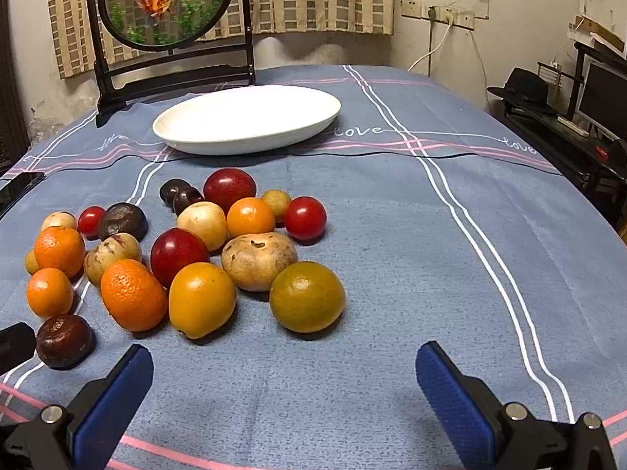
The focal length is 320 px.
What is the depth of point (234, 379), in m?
0.149
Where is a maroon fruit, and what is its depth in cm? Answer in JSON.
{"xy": [177, 248], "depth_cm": 18.5}
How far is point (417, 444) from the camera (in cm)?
11.0
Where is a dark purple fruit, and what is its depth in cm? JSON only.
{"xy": [65, 341], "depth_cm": 14.8}
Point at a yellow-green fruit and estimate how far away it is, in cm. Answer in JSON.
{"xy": [308, 297], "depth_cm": 15.5}
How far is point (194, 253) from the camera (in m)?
0.188
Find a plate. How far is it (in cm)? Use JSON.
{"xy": [257, 118], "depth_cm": 43.6}
